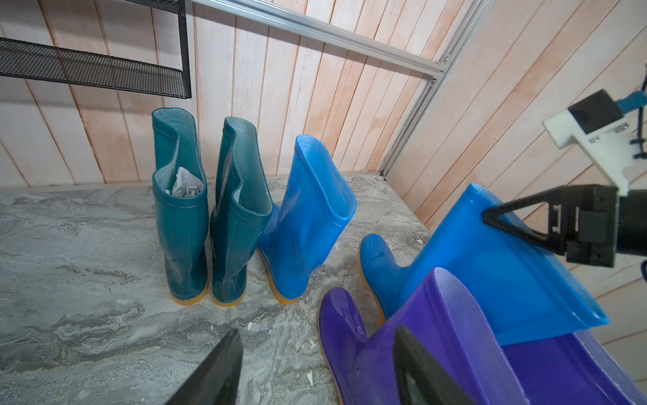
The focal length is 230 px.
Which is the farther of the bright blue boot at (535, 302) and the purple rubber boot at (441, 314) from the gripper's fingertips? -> The bright blue boot.
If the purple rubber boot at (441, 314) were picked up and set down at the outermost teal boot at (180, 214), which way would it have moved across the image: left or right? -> Left.
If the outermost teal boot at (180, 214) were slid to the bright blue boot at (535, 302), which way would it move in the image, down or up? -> Down.
